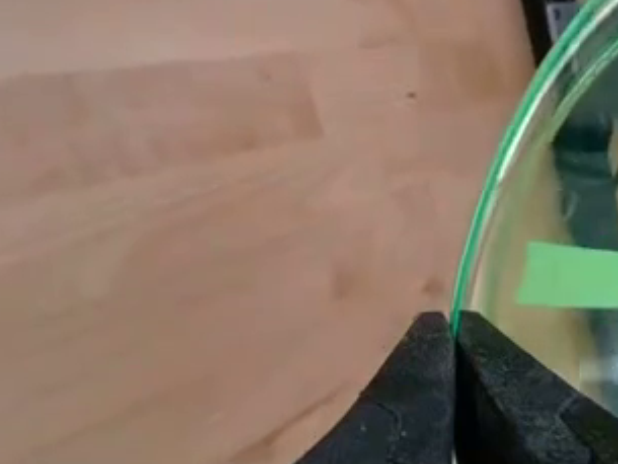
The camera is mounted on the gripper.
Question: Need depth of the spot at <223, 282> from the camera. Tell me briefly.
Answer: Depth: 328 millimeters.

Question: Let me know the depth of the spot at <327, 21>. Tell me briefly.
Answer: Around 393 millimeters.

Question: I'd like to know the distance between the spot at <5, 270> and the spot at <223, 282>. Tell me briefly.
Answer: Best guess: 99 millimeters.

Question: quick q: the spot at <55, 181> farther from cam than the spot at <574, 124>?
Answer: Yes

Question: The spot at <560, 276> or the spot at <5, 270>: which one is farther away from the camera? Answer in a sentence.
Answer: The spot at <5, 270> sits farther back.

